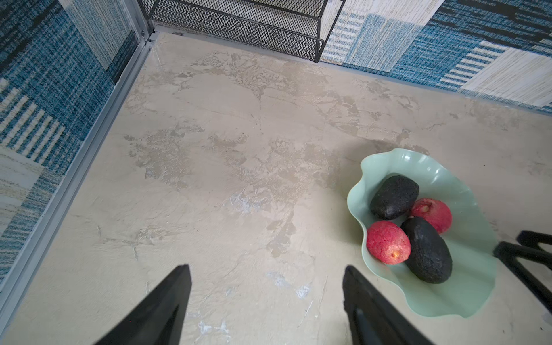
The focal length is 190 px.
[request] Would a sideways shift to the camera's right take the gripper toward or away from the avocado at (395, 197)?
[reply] toward
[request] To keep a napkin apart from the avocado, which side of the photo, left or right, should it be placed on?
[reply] left
